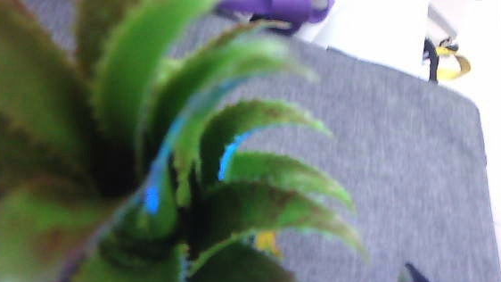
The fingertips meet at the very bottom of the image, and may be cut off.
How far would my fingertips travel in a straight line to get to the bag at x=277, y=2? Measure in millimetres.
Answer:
~253 mm
